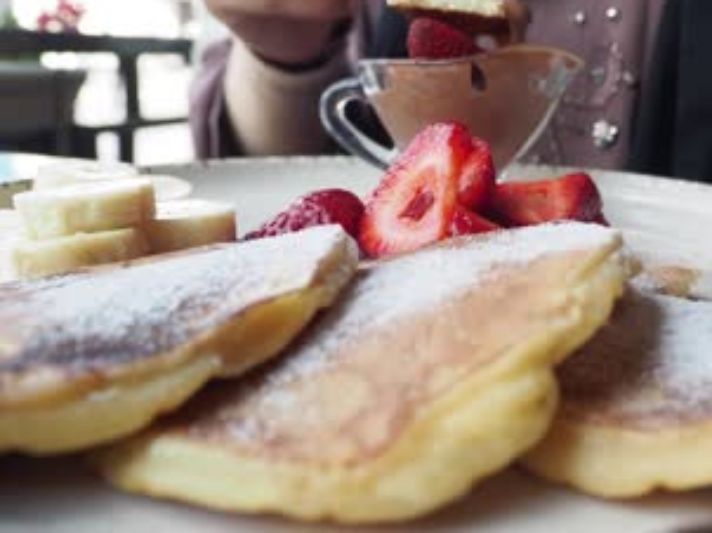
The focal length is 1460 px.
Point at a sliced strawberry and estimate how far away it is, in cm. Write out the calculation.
Position in the image: (416, 194)
Endpoints: (376, 255), (460, 126)
Apparent span = √((460 − 376)² + (255 − 126)²) = 154 px
True span ≈ 3.6 cm
Distance from the camera = focal length × true span ÷ apparent span = 1460 × 3.6 ÷ 154 = 34.1 cm
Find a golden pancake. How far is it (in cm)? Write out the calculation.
Position in the image: (394, 385)
Endpoints: (126, 489), (621, 272)
Apparent span = √((621 − 126)² + (489 − 272)²) = 540 px
True span ≈ 8.7 cm
Distance from the camera = focal length × true span ÷ apparent span = 1460 × 8.7 ÷ 540 = 23.5 cm
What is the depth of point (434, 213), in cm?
33.4
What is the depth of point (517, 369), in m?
0.233
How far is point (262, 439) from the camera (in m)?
0.232
